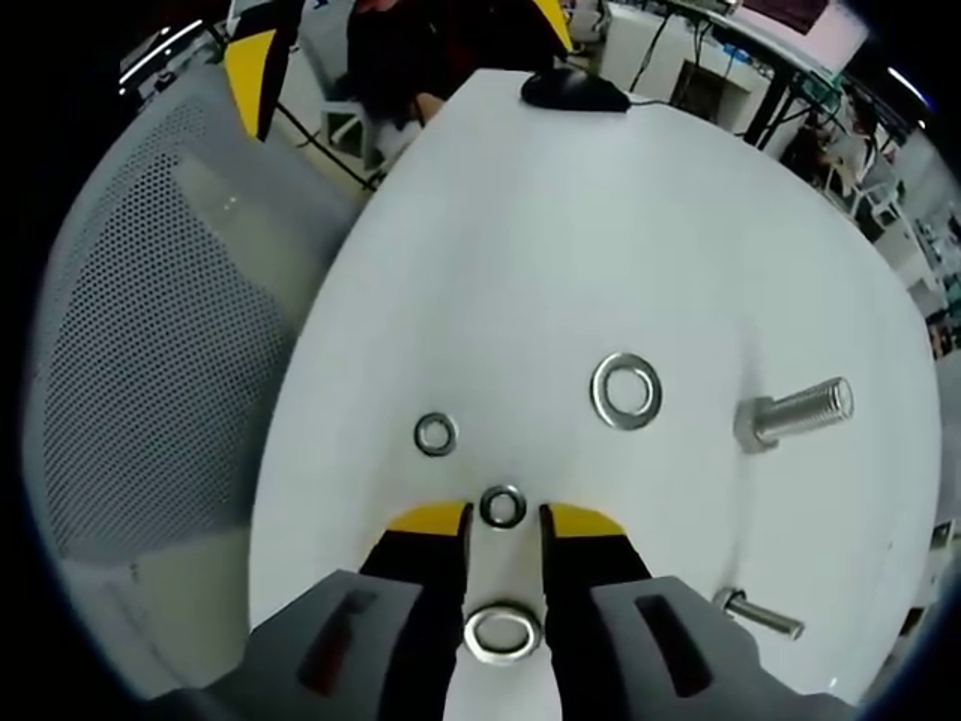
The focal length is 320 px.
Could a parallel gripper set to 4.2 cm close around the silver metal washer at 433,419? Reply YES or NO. YES.
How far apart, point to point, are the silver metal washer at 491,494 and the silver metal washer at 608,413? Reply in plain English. Around 6 cm.
